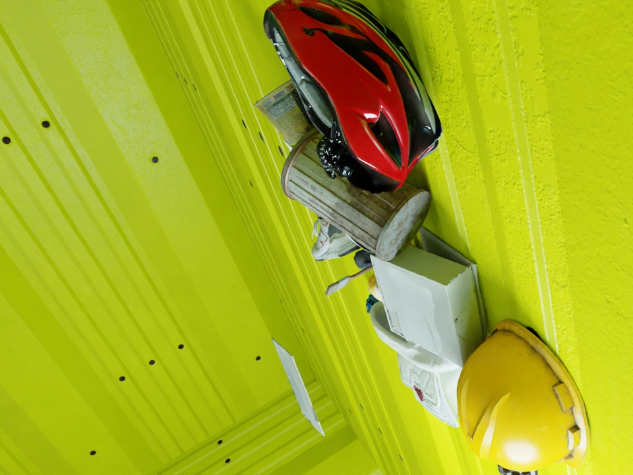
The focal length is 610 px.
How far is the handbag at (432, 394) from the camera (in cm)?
115.9
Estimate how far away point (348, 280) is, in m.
1.225
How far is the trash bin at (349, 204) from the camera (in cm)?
91.9
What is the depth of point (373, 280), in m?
1.016
